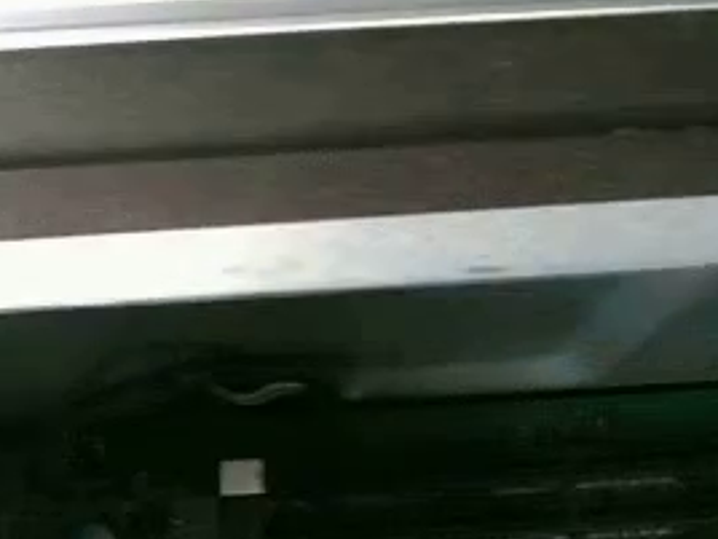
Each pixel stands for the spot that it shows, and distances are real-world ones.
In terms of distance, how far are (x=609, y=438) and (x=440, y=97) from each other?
154 mm

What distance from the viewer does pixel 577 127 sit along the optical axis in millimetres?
73

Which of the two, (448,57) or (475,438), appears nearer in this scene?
(448,57)

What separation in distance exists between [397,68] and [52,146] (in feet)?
0.08

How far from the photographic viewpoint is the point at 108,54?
7.5 cm

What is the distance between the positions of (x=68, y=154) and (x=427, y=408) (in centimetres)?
15.1

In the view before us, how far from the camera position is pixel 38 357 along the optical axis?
176mm

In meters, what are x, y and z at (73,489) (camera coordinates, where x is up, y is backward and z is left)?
(-0.045, -0.220, 0.058)

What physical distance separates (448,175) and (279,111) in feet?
0.04

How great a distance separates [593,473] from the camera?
0.21 metres

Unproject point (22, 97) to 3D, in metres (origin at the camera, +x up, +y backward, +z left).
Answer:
(0.012, -0.075, 0.023)

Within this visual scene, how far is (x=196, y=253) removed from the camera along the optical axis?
0.07 m

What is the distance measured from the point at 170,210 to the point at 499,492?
151 mm

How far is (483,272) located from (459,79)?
1.4cm

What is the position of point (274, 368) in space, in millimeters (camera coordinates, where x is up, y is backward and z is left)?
(-18, -197, 15)

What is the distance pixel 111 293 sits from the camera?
0.07 metres

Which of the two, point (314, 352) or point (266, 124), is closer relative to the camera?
point (266, 124)

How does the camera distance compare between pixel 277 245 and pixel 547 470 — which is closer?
pixel 277 245

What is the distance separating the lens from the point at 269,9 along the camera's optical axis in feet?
0.88

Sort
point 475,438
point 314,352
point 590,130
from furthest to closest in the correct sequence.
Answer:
point 475,438
point 314,352
point 590,130

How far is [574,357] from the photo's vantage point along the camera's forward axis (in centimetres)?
19.9

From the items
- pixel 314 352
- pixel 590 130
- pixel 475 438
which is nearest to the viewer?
pixel 590 130

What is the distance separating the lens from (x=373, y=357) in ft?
0.66
